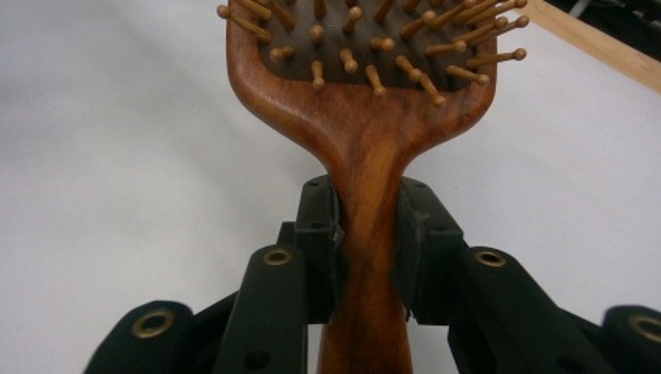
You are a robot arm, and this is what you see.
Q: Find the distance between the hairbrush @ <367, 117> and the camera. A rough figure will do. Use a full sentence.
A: In this image, the depth of the hairbrush @ <367, 117> is roughly 0.08m.
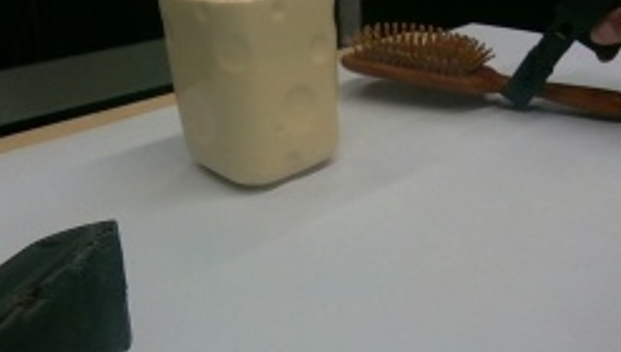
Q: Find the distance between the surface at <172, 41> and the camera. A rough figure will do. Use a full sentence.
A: In this image, the depth of the surface at <172, 41> is roughly 0.33m.
